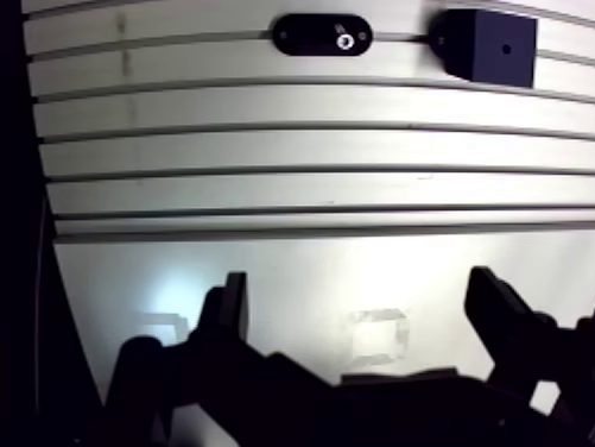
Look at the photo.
Q: What's the camera's distance to the bolt located at x=343, y=38?
[1] 12 centimeters
[2] 22 centimeters
[3] 6 centimeters
[4] 42 centimeters
A: 4
Q: Between the surface at x=272, y=177 and the bolt located at x=343, y=38, how far is it?
[1] 9 centimeters
[2] 4 centimeters
[3] 2 centimeters
[4] 18 centimeters
A: 4
Q: Work out how far the surface at x=52, y=139 is from the camera's viewpoint.
[1] 48 centimeters
[2] 94 centimeters
A: 1
Q: Looking at this photo, what's the depth of the surface at x=372, y=159?
[1] 12 centimeters
[2] 105 centimeters
[3] 51 centimeters
[4] 25 centimeters
A: 3
Q: From the camera, how far is the surface at x=512, y=124?
[1] 34 centimeters
[2] 50 centimeters
A: 2
Q: Estimate depth: the surface at x=206, y=92.
[1] 47 centimeters
[2] 26 centimeters
A: 1
Q: Work out how far the surface at x=372, y=159 is from the surface at x=206, y=92.
[1] 14 centimeters
[2] 20 centimeters
[3] 9 centimeters
A: 2
Q: How distant is the surface at x=467, y=83 from the surface at x=260, y=102?
[1] 12 centimeters
[2] 24 centimeters
[3] 90 centimeters
[4] 46 centimeters
A: 2
